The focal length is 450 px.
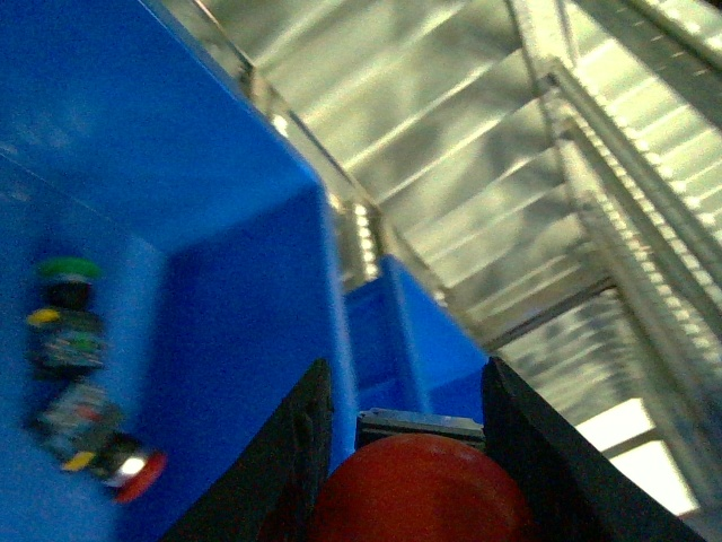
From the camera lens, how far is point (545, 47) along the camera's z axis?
0.889 meters

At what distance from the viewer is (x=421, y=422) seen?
4.15 inches

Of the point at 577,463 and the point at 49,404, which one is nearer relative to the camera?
the point at 577,463

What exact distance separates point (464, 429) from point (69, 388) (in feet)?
0.930

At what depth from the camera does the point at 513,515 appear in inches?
2.78

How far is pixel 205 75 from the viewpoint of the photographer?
323mm

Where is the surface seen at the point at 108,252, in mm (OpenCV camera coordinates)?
(-216, -21, 385)

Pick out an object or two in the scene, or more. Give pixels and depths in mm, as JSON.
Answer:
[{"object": "green switch", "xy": [65, 271], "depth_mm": 320}]

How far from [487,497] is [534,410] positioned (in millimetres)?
18

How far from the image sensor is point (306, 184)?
0.416 m

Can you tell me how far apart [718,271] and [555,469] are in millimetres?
693

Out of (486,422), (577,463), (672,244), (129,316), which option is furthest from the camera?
(672,244)

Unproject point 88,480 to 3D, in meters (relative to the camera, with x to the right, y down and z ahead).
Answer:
(-0.179, 0.135, 0.295)

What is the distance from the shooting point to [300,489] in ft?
0.223

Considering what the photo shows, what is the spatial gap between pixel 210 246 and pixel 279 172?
0.102m

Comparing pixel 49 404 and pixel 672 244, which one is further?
pixel 672 244

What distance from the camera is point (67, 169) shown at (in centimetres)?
35.4

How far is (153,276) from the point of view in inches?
16.58
